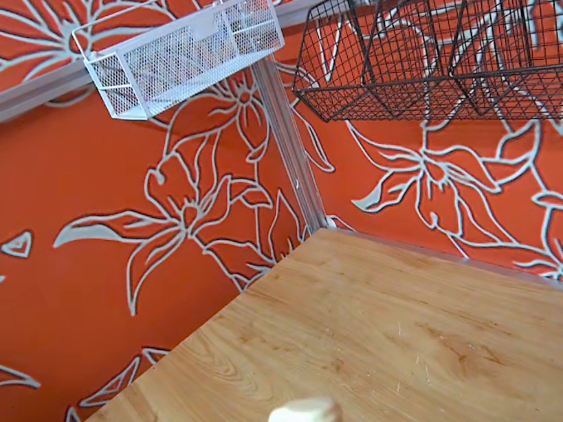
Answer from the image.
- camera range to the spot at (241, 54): 28.4 inches.
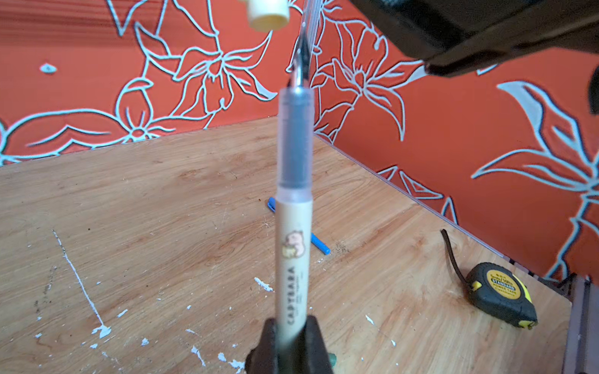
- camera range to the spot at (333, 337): 11.8 inches.
